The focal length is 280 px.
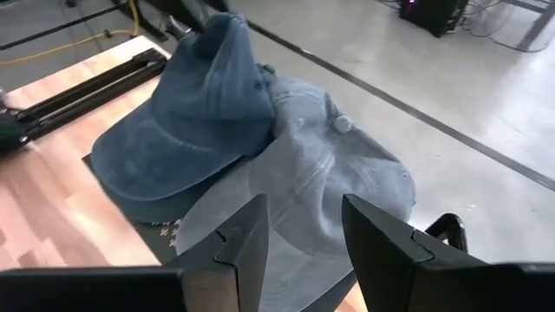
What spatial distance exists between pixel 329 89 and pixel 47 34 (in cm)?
241.4

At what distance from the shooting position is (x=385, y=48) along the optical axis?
2.261 metres

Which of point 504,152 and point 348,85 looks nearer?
point 504,152

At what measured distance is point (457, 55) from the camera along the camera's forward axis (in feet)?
7.268

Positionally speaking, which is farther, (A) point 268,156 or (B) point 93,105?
(B) point 93,105

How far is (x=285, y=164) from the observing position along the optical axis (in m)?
0.219

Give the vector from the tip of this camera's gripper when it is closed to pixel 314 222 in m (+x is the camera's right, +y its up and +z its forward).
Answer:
(0.013, -0.031, 0.105)

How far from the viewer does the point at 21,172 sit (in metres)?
0.504

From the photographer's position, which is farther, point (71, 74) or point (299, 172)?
point (71, 74)

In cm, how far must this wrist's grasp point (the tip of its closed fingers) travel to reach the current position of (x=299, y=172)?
10.4

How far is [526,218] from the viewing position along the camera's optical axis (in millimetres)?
1368

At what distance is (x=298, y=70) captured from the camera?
2092mm

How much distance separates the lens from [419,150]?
162.1cm

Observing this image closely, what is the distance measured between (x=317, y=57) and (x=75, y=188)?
78.48 inches

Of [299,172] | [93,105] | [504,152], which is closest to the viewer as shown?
[299,172]

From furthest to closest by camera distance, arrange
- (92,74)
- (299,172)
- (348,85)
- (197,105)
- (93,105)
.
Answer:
(348,85), (92,74), (93,105), (197,105), (299,172)

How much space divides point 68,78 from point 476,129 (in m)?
2.019

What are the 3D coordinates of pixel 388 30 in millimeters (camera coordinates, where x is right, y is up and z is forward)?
(909, 1094, 2422)

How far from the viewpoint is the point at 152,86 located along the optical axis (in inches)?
25.67

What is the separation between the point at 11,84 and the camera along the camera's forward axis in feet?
6.515

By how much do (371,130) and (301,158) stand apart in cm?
160.0

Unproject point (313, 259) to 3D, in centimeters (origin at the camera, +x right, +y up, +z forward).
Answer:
(2.5, -8.4, 22.9)

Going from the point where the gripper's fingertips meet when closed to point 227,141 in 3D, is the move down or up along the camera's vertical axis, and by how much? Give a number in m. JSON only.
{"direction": "up", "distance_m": 0.033}

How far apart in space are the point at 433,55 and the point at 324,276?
2.460 m

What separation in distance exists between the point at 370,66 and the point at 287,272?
2154 millimetres

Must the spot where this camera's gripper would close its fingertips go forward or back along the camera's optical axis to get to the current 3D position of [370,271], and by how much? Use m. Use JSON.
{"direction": "back", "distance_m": 0.029}

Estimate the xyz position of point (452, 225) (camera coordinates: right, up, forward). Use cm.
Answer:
(25.6, -10.4, 42.2)
